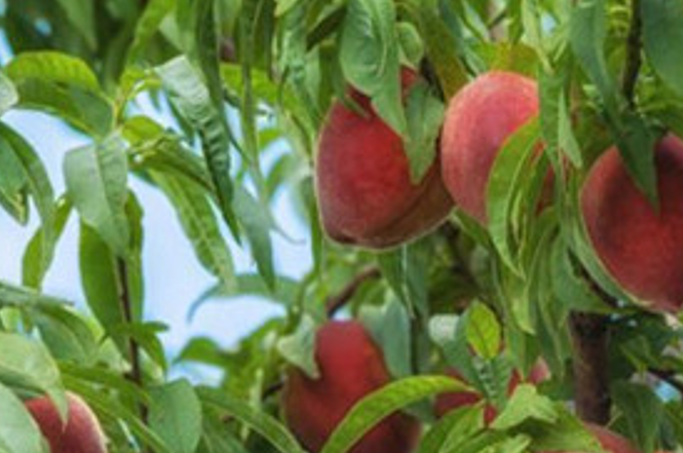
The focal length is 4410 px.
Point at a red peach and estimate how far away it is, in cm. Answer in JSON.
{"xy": [372, 180], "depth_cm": 205.7}
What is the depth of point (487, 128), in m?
1.983
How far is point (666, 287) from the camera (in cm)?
194.7
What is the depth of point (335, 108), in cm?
209.3
